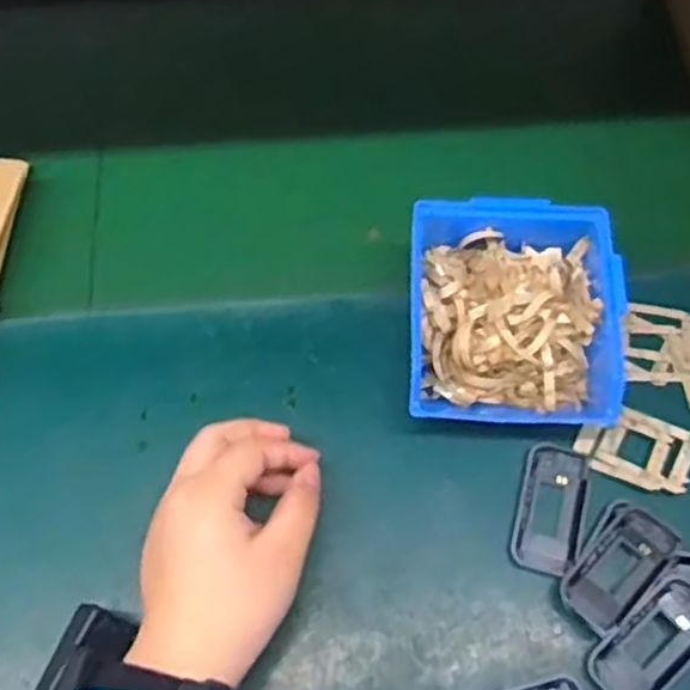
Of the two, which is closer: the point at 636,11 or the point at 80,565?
the point at 80,565

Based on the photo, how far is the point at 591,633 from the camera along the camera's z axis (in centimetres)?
46.0

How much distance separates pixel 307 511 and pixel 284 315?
14.7 centimetres

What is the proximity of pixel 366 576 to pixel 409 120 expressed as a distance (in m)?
0.49

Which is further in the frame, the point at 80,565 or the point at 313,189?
the point at 313,189

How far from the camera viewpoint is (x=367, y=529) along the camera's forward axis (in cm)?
49.3

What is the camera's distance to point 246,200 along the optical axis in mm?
595

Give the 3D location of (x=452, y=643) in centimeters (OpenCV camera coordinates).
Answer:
(6.0, 16.8, 46.4)

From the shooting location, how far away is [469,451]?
0.51 meters

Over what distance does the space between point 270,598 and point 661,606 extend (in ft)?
0.72

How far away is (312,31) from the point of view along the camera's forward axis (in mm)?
774

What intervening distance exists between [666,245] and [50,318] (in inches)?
16.84

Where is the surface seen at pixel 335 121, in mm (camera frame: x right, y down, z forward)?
(-9, -218, 812)

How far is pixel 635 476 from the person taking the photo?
0.49 m

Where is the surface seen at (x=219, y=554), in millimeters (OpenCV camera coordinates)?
(-62, 103, 411)

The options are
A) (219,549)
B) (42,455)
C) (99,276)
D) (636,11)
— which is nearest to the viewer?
(219,549)

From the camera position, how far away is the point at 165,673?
39.3cm

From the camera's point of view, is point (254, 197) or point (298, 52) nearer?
point (254, 197)

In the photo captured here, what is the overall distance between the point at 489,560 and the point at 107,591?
0.22 m

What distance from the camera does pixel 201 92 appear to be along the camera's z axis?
792 mm

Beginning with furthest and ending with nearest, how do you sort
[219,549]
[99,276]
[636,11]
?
[636,11] → [99,276] → [219,549]

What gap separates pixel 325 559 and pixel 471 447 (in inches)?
4.35

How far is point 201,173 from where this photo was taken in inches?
23.83
